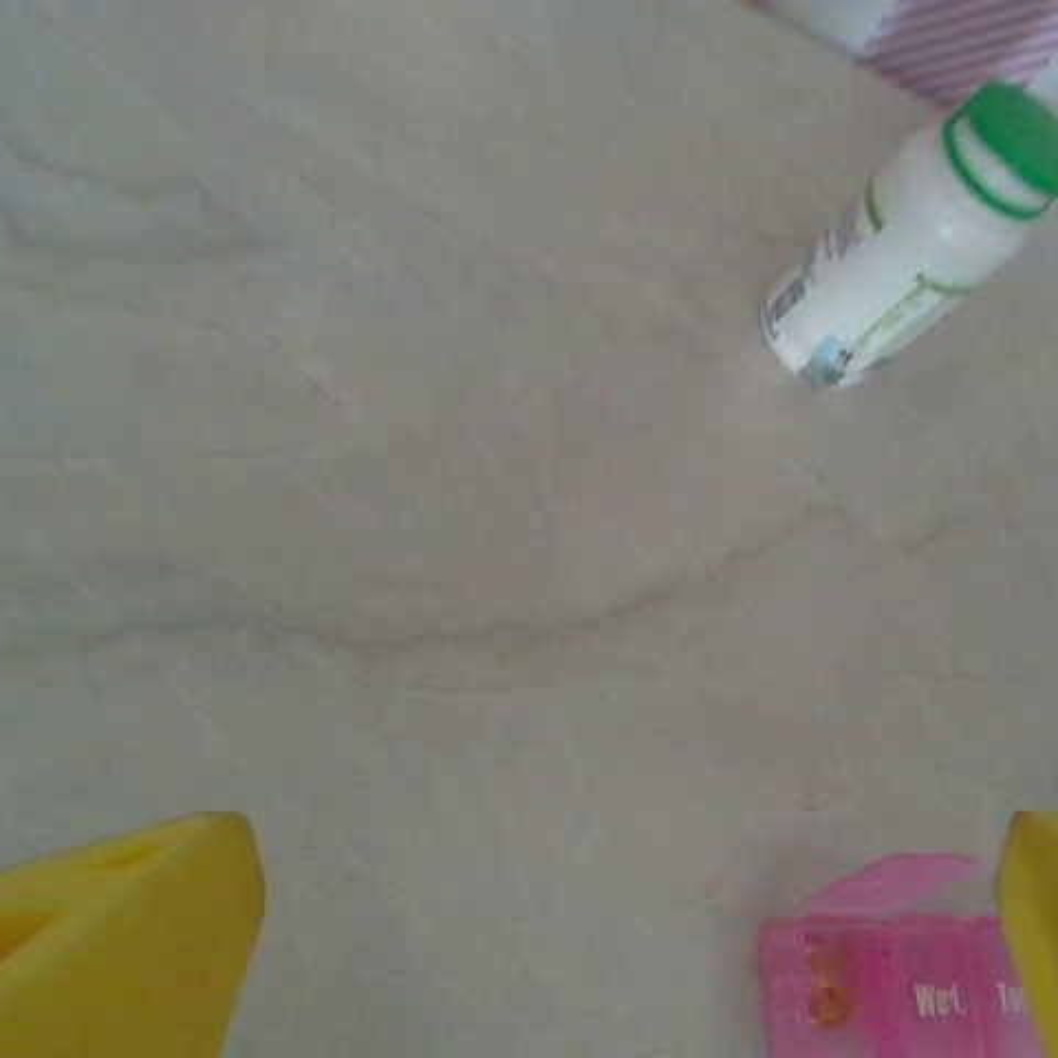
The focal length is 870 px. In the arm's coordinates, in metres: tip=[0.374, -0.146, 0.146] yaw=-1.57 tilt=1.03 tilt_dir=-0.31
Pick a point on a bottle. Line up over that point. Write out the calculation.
Bottle: at (955, 199)
Going straight down, the gripper lands at: (371, 930)
Gap right in the picture ≈ 0.120 m
Gap up in the picture ≈ 0.190 m
Picture right, in the arm's axes = (cos(yaw), sin(yaw)) = (cos(-1.57), sin(-1.57)) = (0.001, -1.000)
Picture up, in the arm's axes = (-sin(yaw), cos(yaw)) = (1.000, 0.001)
Move = gap right × picture right + gap up × picture up = 0.120 × (0.001, -1.000) + 0.190 × (1.000, 0.001) = (0.190, -0.120) m
Target = tip + move = (0.374, -0.146) + (0.190, -0.120) = (0.564, -0.266) m
Length of the move = √(0.190² + (-0.120)²) = 0.225 m
Lined up before moving (within 0.02 m)? 0.225 ≥ 0.02, so no
